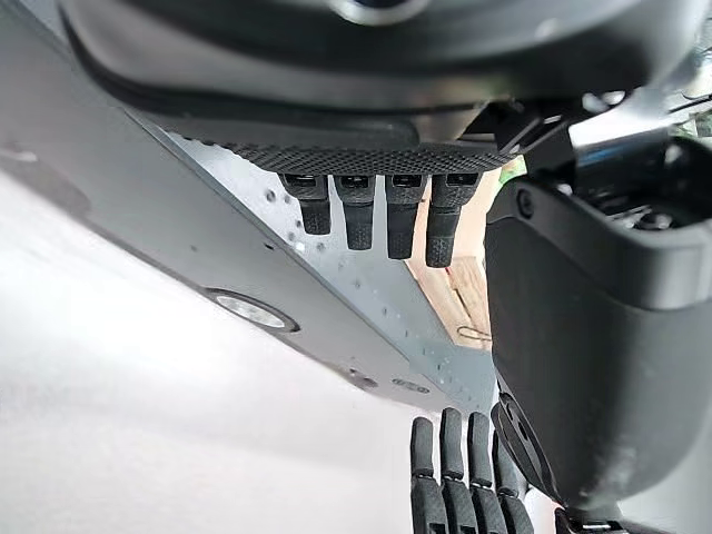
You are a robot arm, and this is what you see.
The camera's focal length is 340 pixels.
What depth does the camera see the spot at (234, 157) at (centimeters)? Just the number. 29.1
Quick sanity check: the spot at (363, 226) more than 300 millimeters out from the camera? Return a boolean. False
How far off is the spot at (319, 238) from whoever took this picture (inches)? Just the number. 15.4
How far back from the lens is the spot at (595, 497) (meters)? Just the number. 0.091
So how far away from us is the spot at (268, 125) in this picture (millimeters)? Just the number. 62
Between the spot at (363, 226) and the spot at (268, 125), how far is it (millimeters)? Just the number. 98
